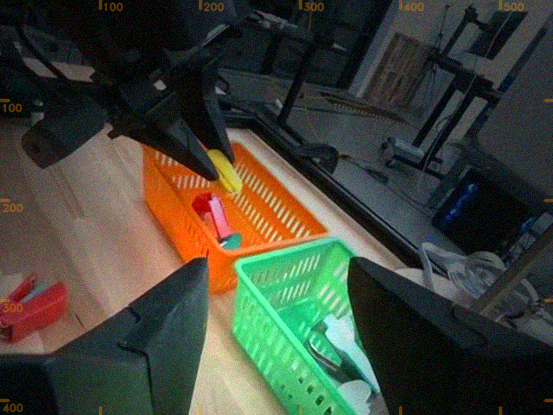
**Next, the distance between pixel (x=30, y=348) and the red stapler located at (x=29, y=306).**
Just about 2.3 centimetres.

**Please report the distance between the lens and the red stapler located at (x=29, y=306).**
The red stapler located at (x=29, y=306) sits about 19.9 centimetres away.

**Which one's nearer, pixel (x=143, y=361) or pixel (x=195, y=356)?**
Pixel (x=143, y=361) is closer to the camera.

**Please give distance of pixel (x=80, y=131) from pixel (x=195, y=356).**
Somewhere around 15.5 centimetres.

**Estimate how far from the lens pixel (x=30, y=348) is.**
I'd say 19.6 centimetres.

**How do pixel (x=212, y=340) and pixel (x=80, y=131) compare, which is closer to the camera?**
Pixel (x=80, y=131) is nearer.

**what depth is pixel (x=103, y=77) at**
It's 22.7 centimetres away.

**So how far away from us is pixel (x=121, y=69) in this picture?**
Pixel (x=121, y=69) sits about 22.0 centimetres away.

